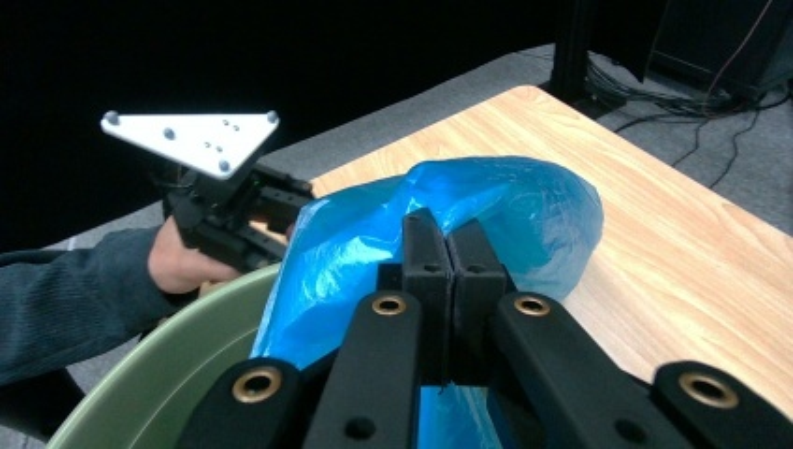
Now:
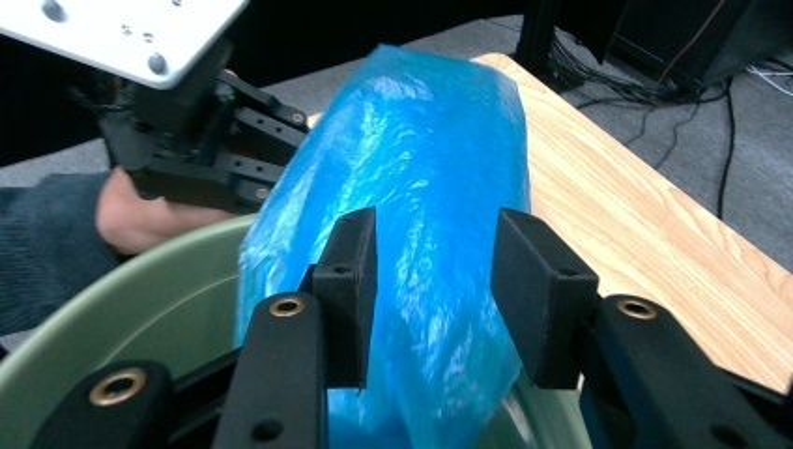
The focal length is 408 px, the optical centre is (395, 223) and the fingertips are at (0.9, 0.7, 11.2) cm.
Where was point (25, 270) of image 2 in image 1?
[95, 308]
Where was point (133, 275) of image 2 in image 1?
[191, 318]
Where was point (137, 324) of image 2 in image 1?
[193, 365]
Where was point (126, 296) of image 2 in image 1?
[185, 337]
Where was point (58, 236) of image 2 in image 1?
[120, 280]
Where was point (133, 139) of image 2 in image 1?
[189, 207]
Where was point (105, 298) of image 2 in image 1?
[166, 340]
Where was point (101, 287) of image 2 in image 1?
[167, 328]
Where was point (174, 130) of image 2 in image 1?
[220, 201]
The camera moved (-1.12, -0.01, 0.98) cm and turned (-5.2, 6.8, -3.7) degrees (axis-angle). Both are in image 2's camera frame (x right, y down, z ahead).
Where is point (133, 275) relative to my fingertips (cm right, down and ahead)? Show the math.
In image 1: (191, 318)
Lens distortion: small
With the camera's turn undone = (191, 318) rotated by (5.2, -6.8, 3.7) degrees = (125, 269)
Disparity in x = 125 - 133 = -8 px, too small to triangulate
Depth by eye ≈ 17.6 cm
Right of the camera = (x - centre x) · depth / focal length = (133 - 395) · 17.6 / 408 = -11.3 cm
Down from the camera = (y - centre y) · depth / focal length = (275 - 223) · 17.6 / 408 = 2.2 cm
Offset = (right, down, depth) - fingertips = (-11.3, 2.2, 17.6) - (0.9, 0.7, 11.2) = (-12.2, 1.5, 6.4) cm
Between the fingers? no
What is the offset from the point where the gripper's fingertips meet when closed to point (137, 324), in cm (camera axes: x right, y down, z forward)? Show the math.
In image 1: (193, 365)
Lens distortion: small
With the camera's turn undone = (193, 365) rotated by (5.2, -6.8, 3.7) degrees = (127, 318)
Disparity in x = 127 - 137 = -10 px
Pixels from centre = 127 - 395 = -268 px
Depth = (focal length · move right - pixels from centre · move ahead) / disparity = (408 · (-1.12) - (-268) · 0.98) / (-10) = (-456.96 - (-262.64)) / (-10) = -194.32 / (-10) = 19.4 cm
Right of the camera = (x - centre x) · depth / focal length = (137 - 395) · 19.4 / 408 = -12.3 cm
Down from the camera = (y - centre y) · depth / focal length = (324 - 223) · 19.4 / 408 = 4.8 cm
Offset = (right, down, depth) - fingertips = (-12.3, 4.8, 19.4) - (0.9, 0.7, 11.2) = (-13.2, 4.1, 8.2) cm
Between the fingers? no
